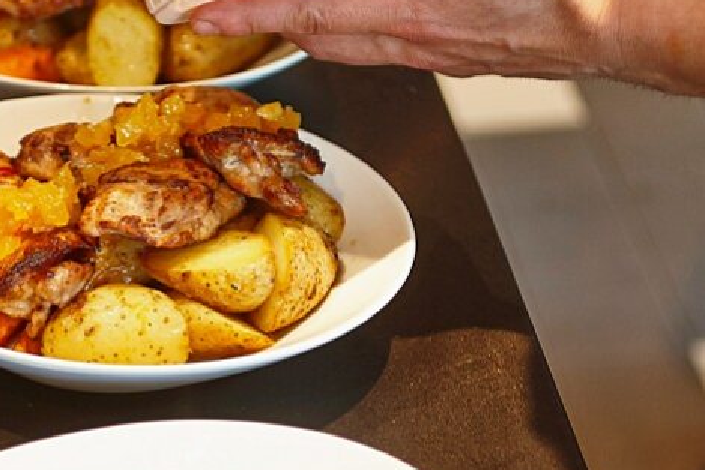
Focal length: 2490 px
| depth at the potato wedge located at column 118, row 329 | 91.8cm |
| the browned chicken piece located at column 161, row 203 length | 6.0cm |
| the browned chicken piece located at column 161, row 203 depth | 92.5cm |
| the potato wedge located at column 118, row 329 end-to-end length | 5.2cm |
